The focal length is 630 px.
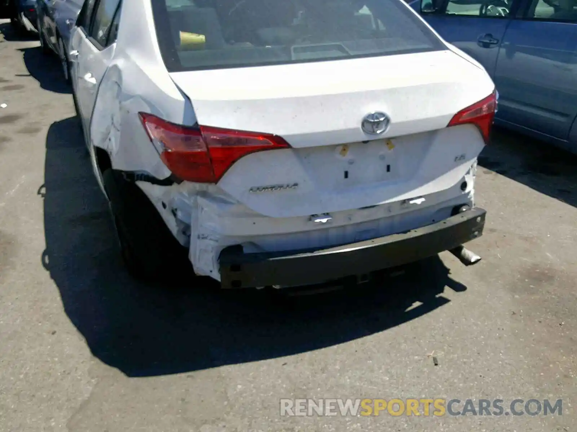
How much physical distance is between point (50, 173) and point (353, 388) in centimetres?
369

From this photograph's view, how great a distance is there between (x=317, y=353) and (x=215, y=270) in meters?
0.66

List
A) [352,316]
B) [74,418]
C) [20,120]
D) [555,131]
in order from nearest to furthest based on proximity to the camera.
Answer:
[74,418] → [352,316] → [555,131] → [20,120]

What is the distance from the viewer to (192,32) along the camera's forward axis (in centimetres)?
301

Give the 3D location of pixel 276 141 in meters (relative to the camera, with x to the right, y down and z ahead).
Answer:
(-0.05, -0.31, 2.58)

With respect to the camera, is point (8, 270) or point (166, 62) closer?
point (166, 62)

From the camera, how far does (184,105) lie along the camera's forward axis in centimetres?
258

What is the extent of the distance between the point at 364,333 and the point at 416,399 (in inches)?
20.1

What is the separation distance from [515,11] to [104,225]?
393 centimetres

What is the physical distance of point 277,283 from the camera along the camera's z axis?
2.75 meters

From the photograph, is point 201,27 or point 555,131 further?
point 555,131

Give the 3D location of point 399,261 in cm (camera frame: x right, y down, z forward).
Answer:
(51, 21, 292)

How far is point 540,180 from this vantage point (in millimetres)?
5047

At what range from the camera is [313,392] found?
2754mm

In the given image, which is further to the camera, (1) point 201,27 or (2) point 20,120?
(2) point 20,120

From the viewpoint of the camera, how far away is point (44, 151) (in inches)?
236

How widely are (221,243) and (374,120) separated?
2.78 ft

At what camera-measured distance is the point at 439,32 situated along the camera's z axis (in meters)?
6.21

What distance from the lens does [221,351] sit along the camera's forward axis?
303cm

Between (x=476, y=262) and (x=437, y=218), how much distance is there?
0.53 m

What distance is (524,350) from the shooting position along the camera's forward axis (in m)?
3.00

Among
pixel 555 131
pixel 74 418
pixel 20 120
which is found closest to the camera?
pixel 74 418

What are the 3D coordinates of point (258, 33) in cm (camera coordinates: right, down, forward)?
(-15, -91, 311)
